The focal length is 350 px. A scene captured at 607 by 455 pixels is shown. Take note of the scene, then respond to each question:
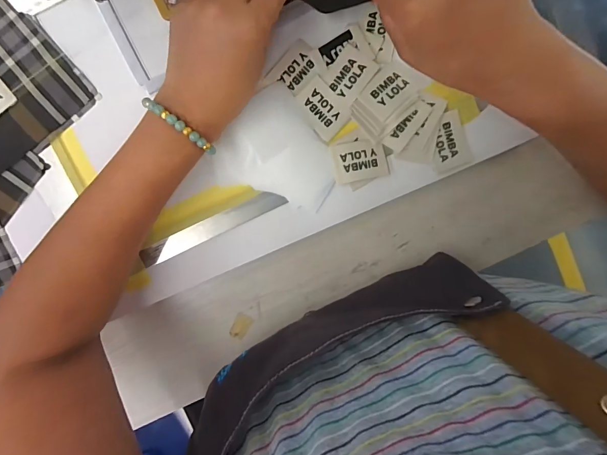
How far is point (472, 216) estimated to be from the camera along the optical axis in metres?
0.355

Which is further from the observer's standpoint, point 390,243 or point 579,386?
point 390,243

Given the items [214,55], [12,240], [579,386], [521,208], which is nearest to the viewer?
[579,386]

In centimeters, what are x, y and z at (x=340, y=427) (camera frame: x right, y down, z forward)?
(2.2, 12.3, 22.7)

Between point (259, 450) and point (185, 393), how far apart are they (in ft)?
0.535

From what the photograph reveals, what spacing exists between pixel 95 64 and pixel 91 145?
0.230ft

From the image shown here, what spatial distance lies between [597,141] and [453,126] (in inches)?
3.89

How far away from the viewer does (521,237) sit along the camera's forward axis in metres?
0.362

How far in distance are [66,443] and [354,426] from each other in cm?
17.8

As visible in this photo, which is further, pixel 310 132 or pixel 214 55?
pixel 310 132

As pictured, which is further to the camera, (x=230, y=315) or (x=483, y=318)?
(x=230, y=315)

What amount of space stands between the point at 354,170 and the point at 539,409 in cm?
20.3

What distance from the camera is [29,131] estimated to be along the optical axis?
28.2 centimetres

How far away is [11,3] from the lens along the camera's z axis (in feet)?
0.891

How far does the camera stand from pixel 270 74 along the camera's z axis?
29.9cm

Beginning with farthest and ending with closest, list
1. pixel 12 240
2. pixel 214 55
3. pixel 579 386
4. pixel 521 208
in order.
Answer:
pixel 521 208 → pixel 12 240 → pixel 214 55 → pixel 579 386

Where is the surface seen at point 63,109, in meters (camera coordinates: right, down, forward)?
(-0.210, -0.104, 0.286)

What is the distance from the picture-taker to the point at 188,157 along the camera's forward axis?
261 millimetres

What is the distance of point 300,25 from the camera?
0.296 m

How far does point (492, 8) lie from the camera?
0.220 metres

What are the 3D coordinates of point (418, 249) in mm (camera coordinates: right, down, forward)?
(113, 20, 359)

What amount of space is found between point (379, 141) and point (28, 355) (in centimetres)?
30.7

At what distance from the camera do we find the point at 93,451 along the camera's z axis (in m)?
0.221
